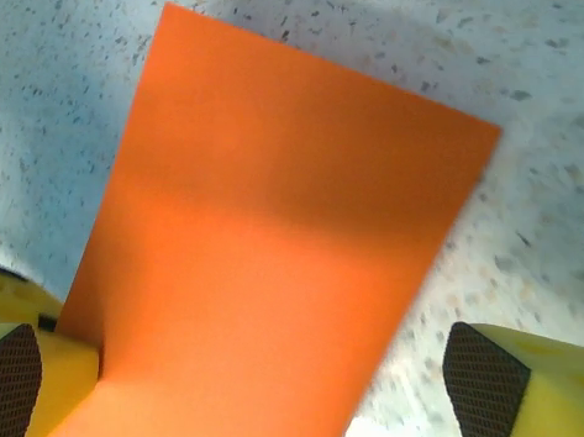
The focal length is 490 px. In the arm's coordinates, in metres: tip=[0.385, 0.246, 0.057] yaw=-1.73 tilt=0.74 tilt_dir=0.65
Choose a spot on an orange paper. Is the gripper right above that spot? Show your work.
Orange paper: at (287, 194)
Spot straight below the gripper: (329, 302)
Gap right in the picture ≈ -0.010 m
Gap up in the picture ≈ 0.029 m
Picture right, in the arm's axes = (cos(yaw), sin(yaw)) = (cos(-1.73), sin(-1.73)) = (-0.159, -0.987)
Picture up, in the arm's axes = (-sin(yaw), cos(yaw)) = (0.987, -0.159)
Move = gap right · picture right + gap up · picture up = -0.010 · (-0.159, -0.987) + 0.029 · (0.987, -0.159) = (0.030, 0.005) m
Goal = tip + move = (0.385, 0.246) + (0.030, 0.005) = (0.415, 0.251) m
Length of the move = √(0.030² + 0.005²) = 0.030 m
Lined up (within 0.02 m)? 0.030 ≥ 0.02, so no
